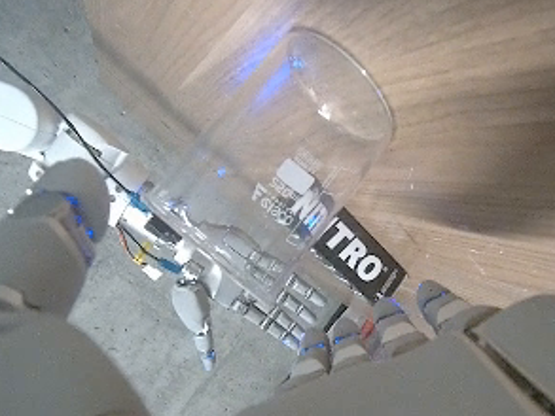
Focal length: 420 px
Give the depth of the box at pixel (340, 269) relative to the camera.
roughly 0.368m
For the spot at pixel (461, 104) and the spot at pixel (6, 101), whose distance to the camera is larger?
the spot at pixel (6, 101)
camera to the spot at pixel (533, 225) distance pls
roughly 0.171m
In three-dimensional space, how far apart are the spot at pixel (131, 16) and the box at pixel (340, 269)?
roughly 0.252m
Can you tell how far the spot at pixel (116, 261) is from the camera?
roughly 0.976m
